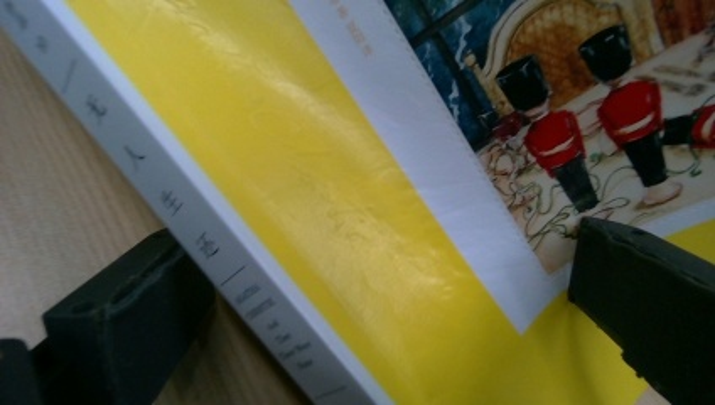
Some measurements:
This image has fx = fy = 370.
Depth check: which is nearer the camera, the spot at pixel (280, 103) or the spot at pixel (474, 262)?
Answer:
spot at pixel (280, 103)
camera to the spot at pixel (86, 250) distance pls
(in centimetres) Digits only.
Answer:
9.4
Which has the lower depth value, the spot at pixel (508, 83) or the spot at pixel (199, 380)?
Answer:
spot at pixel (199, 380)
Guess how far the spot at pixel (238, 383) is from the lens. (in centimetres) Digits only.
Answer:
9.1
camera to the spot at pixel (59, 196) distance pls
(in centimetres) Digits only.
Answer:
9.9
